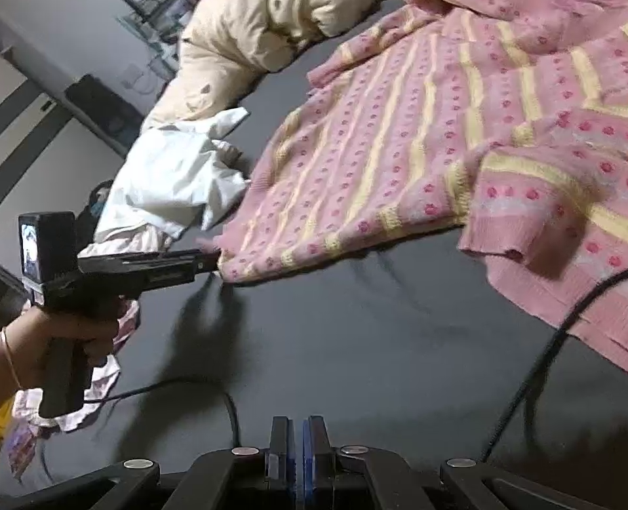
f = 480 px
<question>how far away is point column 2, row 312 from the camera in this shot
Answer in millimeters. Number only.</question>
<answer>2004</answer>
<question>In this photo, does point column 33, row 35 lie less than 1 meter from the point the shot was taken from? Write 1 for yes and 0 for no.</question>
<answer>0</answer>
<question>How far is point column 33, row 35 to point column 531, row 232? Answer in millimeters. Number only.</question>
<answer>2967</answer>
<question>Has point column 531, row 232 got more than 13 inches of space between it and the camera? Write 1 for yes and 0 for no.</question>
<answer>0</answer>
